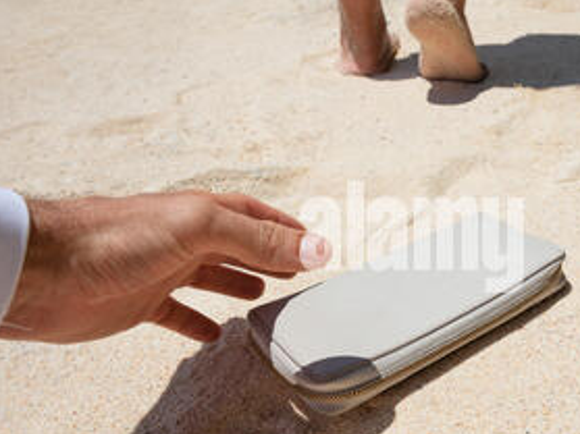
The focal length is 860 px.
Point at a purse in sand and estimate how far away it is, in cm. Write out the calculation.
Position in the image: (404, 310)
Opposite edges: (271, 364), (558, 248)
Size in pixels = √((558 - 271)² + (364 - 248)²) = 310 px
True size ≈ 17.5 cm
Depth = focal length × true size / size in pixels = 860 × 17.5 / 310 = 48.5 cm
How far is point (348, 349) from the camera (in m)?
0.463
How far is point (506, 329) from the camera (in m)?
0.508
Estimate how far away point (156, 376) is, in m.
0.514
